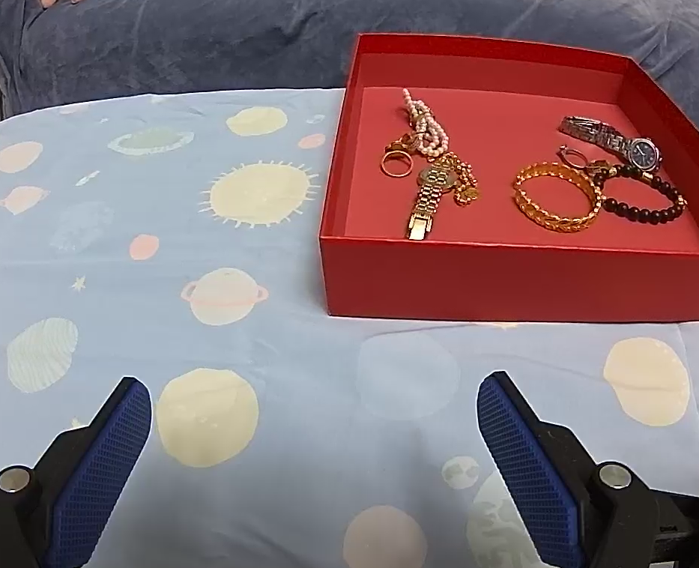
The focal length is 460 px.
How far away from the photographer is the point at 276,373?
195 mm

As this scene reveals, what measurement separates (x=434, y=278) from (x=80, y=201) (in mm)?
248

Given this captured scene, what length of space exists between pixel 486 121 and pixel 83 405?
31.8cm

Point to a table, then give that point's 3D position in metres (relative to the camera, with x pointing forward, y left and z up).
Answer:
(164, 282), at (0.231, 0.097, 0.000)

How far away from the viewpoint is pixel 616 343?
7.68 inches

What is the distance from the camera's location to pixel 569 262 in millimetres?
174

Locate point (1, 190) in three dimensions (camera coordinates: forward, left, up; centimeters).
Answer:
(28.8, 27.6, 7.1)

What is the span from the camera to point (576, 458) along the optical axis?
7.6 cm

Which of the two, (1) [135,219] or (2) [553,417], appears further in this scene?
(1) [135,219]

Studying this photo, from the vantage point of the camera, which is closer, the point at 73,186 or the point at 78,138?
the point at 73,186

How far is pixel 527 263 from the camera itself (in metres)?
0.177

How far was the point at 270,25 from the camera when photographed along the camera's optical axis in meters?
0.731

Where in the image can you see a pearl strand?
(422, 124)

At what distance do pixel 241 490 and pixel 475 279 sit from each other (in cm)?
12.4

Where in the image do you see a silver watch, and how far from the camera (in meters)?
(614, 141), 0.292 meters

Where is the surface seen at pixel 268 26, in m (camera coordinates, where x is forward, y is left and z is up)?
(0.733, 0.140, 0.461)

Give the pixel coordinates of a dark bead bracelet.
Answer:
(644, 198)

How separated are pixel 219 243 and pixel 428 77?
227mm

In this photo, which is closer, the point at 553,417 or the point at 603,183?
the point at 553,417

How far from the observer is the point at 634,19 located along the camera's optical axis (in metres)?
0.625

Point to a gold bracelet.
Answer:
(557, 198)

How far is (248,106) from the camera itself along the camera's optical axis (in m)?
0.355

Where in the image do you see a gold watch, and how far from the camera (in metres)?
[434, 192], 0.254 metres
